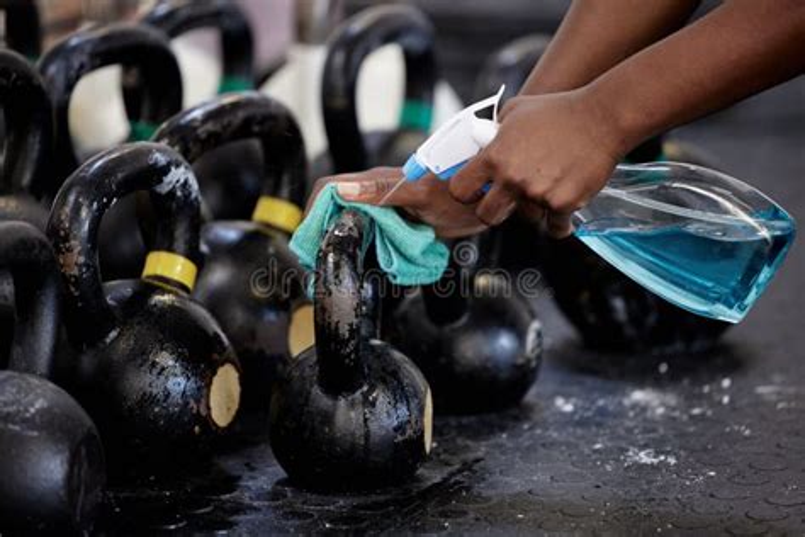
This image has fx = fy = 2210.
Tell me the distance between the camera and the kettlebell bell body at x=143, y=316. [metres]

1.73

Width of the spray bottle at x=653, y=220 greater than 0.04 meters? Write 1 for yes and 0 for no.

1

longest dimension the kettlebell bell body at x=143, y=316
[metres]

0.23

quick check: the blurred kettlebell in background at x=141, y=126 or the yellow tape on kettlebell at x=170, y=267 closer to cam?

yellow tape on kettlebell

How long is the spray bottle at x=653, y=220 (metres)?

0.30

